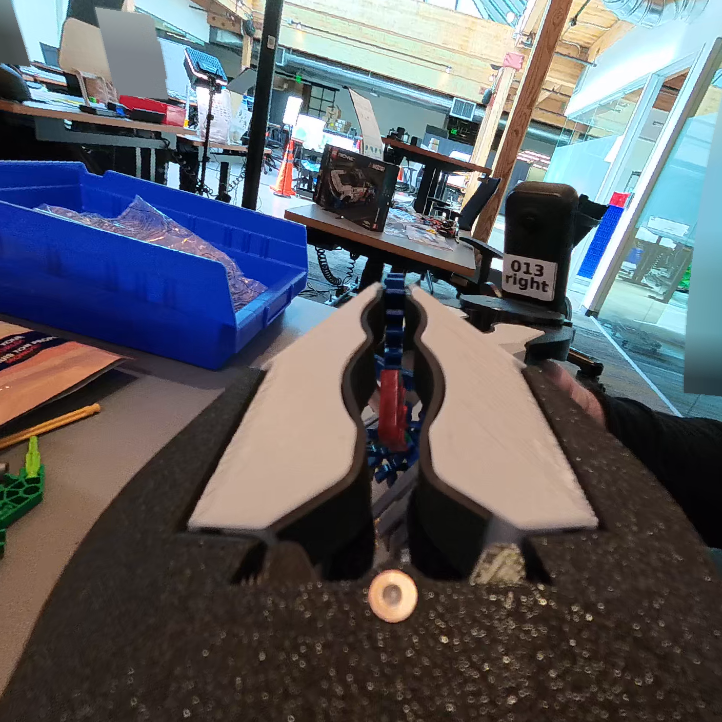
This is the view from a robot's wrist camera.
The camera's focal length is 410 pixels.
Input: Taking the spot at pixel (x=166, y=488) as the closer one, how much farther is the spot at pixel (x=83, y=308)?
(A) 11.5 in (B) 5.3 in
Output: A
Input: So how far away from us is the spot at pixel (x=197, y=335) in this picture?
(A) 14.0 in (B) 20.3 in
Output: A
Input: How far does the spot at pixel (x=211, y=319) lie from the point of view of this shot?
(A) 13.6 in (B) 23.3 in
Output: A
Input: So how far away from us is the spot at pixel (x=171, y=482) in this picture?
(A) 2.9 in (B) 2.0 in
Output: A
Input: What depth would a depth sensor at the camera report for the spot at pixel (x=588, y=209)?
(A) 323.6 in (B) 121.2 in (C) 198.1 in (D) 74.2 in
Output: D
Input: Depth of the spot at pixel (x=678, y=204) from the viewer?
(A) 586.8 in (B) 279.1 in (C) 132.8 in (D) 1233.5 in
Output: C
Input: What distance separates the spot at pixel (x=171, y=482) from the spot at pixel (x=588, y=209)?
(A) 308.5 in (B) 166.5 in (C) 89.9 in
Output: C
